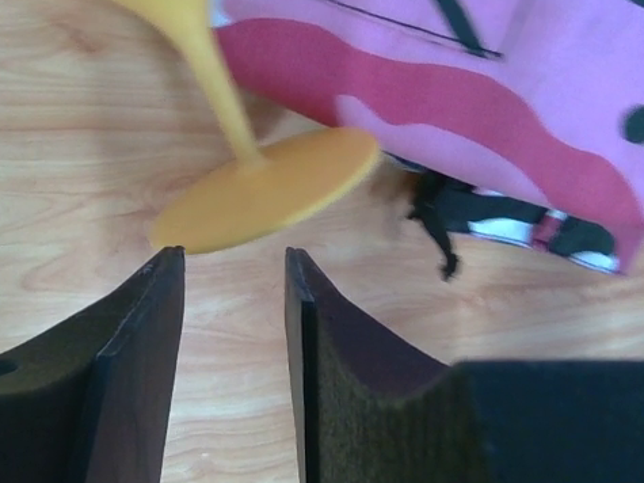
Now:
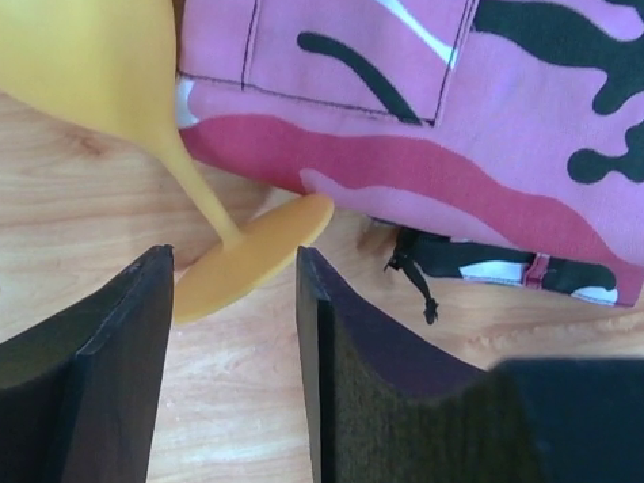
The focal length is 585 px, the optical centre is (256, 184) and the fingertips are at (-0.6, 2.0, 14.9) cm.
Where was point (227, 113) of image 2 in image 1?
[265, 16]
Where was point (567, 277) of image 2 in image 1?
[571, 240]
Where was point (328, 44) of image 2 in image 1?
out of view
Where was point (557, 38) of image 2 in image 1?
out of view
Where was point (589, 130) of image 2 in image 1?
out of view
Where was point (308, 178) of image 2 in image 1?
[344, 107]
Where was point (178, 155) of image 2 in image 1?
[206, 56]
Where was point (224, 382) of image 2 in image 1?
[213, 332]
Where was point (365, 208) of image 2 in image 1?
[402, 148]
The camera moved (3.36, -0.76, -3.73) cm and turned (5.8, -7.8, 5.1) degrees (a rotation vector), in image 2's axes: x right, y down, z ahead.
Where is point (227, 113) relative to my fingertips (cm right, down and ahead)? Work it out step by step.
In image 1: (265, 16)
Lens distortion: small
Without the rotation = (265, 16) rotated by (-5.8, 7.8, -5.1) degrees = (332, 74)
Disparity in x = 332 - 227 = 105 px
Pixels from centre = 332 - 256 = 76 px
Depth = (focal length * move right - pixels from centre * move ahead) / disparity = (585 * 3.36 - 76 * (-3.73)) / 105 = (1965.6 - (-283.48)) / 105 = 2249.08 / 105 = 21.4 cm
Right of the camera = (x - centre x) * depth / focal length = (227 - 256) * 21.4 / 585 = -1.1 cm
Down from the camera = (y - centre y) * depth / focal length = (113 - 184) * 21.4 / 585 = -2.6 cm
Offset = (right, down, depth) - fingertips = (-1.1, -2.6, 21.4) - (-0.6, 2.0, 14.9) = (-0.5, -4.6, 6.5) cm
Between the fingers? no
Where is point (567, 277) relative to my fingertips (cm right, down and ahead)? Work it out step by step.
In image 1: (571, 240)
Lens distortion: small
Without the rotation = (571, 240) rotated by (-5.8, 7.8, -5.1) degrees = (695, 273)
Disparity in x = 695 - 567 = 128 px
Pixels from centre = 695 - 256 = 439 px
Depth = (focal length * move right - pixels from centre * move ahead) / disparity = (585 * 3.36 - 439 * (-3.73)) / 128 = (1965.6 - (-1637.47)) / 128 = 3603.07 / 128 = 28.1 cm
Right of the camera = (x - centre x) * depth / focal length = (567 - 256) * 28.1 / 585 = 14.9 cm
Down from the camera = (y - centre y) * depth / focal length = (277 - 184) * 28.1 / 585 = 4.5 cm
Offset = (right, down, depth) - fingertips = (14.9, 4.5, 28.1) - (-0.6, 2.0, 14.9) = (15.5, 2.5, 13.2) cm
Between the fingers? no
